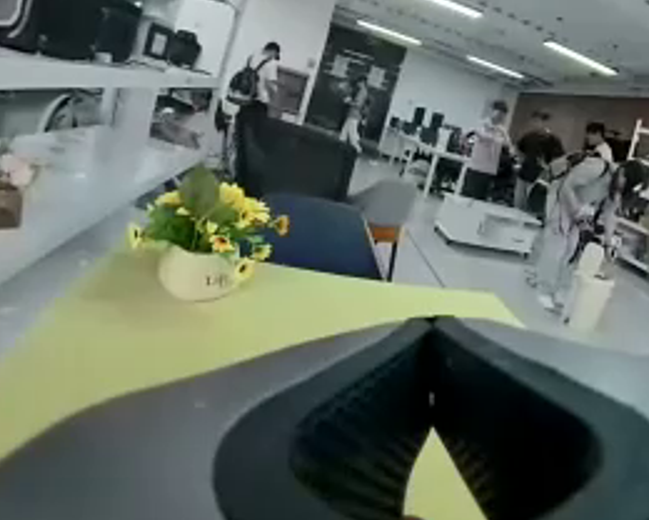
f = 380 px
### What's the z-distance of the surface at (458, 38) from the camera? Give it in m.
3.995 meters

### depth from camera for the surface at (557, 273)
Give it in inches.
107.3 inches

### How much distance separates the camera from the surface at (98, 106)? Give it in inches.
79.6 inches

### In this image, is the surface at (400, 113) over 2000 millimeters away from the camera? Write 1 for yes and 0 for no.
1

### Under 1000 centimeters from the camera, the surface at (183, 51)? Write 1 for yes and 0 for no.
1

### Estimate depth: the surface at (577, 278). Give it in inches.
89.7 inches

